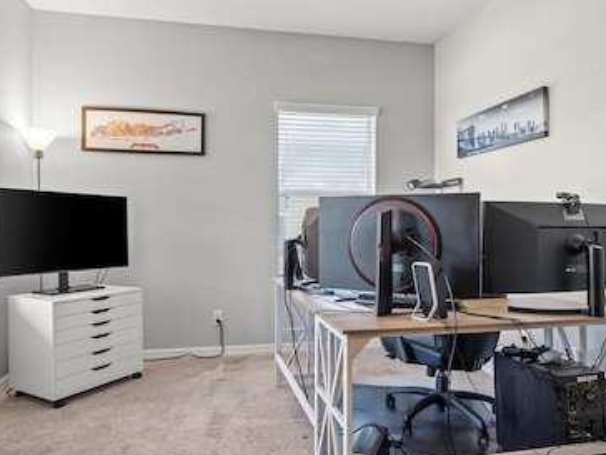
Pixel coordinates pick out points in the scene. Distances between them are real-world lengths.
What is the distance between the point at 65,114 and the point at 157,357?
2.07 m

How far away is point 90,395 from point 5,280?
98 cm

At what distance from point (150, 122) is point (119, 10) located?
0.86m

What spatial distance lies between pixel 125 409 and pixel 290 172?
224 centimetres

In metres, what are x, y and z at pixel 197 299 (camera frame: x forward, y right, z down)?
(3.90, -0.88, 0.60)

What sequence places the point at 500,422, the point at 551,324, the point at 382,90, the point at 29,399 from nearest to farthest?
the point at 551,324 → the point at 500,422 → the point at 29,399 → the point at 382,90

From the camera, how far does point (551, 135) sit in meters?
2.85

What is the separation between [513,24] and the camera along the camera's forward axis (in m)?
3.20

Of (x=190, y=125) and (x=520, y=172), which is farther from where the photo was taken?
(x=190, y=125)

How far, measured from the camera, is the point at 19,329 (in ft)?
9.70

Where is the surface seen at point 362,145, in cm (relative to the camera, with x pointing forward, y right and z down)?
(422, 54, -74)

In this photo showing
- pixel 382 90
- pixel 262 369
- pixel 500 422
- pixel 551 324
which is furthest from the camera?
pixel 382 90

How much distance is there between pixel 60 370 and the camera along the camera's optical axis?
9.35 ft

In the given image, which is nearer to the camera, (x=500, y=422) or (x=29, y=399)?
(x=500, y=422)

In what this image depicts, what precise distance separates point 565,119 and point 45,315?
3327 mm

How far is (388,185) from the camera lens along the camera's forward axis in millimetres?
4238

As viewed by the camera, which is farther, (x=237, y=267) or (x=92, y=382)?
(x=237, y=267)

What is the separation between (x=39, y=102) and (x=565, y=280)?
3.79 metres

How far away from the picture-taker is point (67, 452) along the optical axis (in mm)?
2279

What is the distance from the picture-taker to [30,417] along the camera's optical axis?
8.83ft

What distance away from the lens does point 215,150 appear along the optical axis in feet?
12.9

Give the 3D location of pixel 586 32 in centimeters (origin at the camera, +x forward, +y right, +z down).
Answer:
(257, 158, -108)

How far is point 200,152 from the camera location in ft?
12.7
